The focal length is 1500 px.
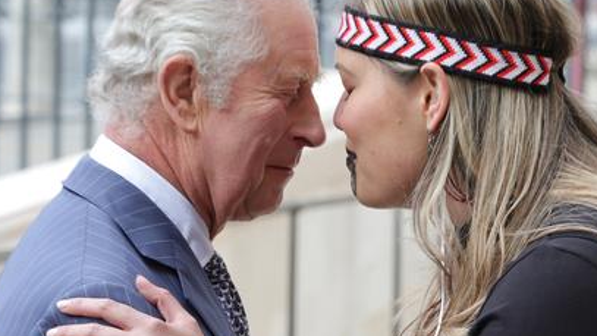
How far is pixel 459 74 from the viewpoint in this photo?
212 cm

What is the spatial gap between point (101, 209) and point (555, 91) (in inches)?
26.5

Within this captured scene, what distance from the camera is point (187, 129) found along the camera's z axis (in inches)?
85.2

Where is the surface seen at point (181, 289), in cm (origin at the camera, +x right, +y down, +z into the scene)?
(-16, 17, 212)

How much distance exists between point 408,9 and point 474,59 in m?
0.13

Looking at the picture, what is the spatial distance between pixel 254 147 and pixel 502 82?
1.26 ft

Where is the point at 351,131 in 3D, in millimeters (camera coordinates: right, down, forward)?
(78, -54, 2219)

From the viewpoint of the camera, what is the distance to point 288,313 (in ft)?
17.8

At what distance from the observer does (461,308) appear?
211 centimetres

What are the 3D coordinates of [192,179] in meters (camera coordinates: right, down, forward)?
(-0.15, 0.02, 2.20)

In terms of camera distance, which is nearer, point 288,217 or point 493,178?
point 493,178

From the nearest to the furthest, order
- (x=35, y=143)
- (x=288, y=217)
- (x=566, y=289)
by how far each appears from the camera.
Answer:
(x=566, y=289) < (x=288, y=217) < (x=35, y=143)

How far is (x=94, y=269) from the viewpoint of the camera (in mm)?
1989

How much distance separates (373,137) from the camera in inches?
87.0

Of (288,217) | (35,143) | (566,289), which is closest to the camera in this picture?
(566,289)

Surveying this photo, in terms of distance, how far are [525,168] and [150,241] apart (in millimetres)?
538

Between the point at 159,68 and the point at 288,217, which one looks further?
the point at 288,217

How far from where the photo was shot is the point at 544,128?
2.13m

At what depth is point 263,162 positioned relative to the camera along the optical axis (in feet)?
7.45

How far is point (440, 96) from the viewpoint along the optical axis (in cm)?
213

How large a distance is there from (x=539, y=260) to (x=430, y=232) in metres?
0.35

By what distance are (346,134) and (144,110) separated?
303 mm

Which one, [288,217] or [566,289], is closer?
[566,289]
